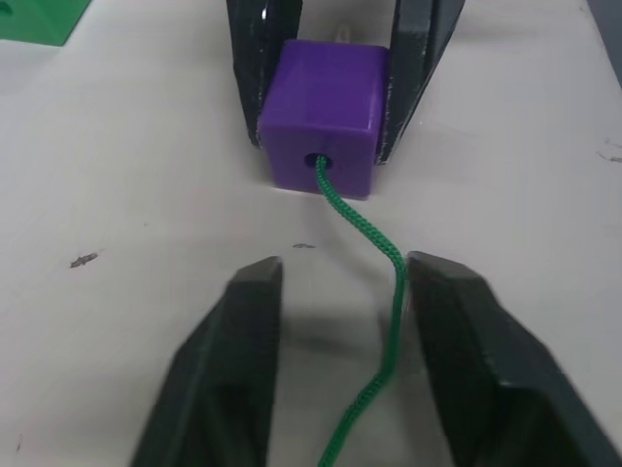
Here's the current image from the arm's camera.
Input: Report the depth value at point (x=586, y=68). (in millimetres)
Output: Roughly 130 mm from the viewpoint.
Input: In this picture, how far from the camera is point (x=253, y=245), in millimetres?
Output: The camera is 111 mm from point (x=253, y=245).
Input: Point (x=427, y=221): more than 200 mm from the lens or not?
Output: no
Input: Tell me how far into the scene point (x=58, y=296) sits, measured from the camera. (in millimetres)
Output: Estimated at 108 mm.
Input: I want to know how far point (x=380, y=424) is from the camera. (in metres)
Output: It's 0.086 m away.
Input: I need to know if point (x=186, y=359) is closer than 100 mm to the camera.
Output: yes
